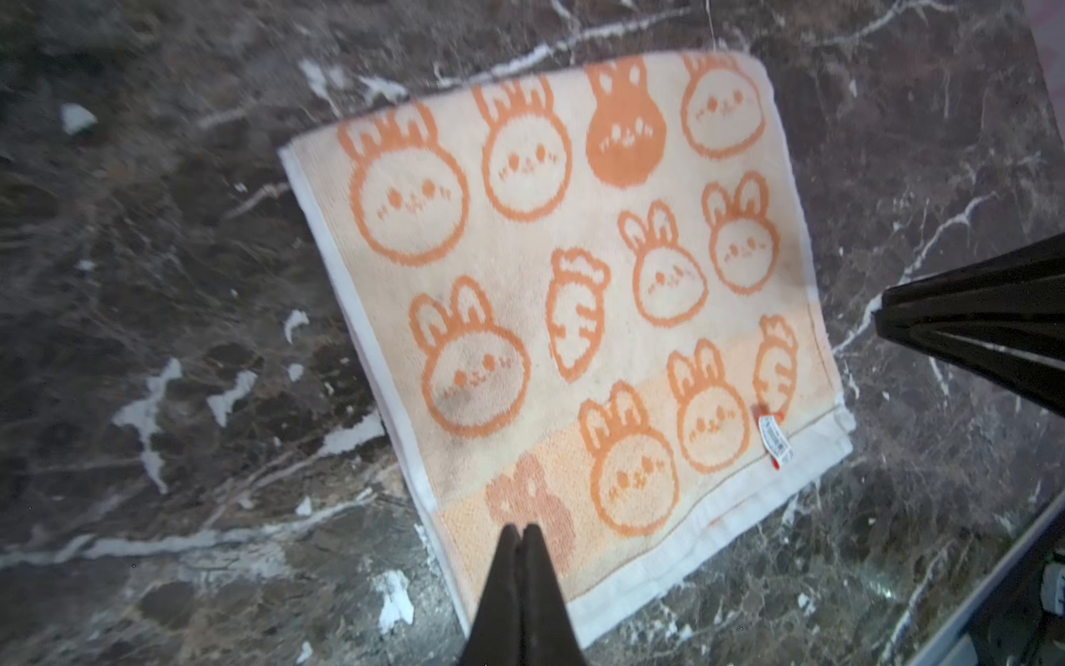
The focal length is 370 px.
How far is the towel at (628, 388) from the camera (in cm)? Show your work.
True size ~ 25.7 cm
Edge pixels: (510, 81), (697, 565)
Size in the image = sqrt((697 - 510)**2 + (565 - 81)**2) = 519 px
Distance from the camera = focal length * true size / size in the image = 370 * 25.7 / 519 = 18.3 cm
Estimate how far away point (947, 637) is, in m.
0.27
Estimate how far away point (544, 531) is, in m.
0.18
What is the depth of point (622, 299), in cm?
20.0
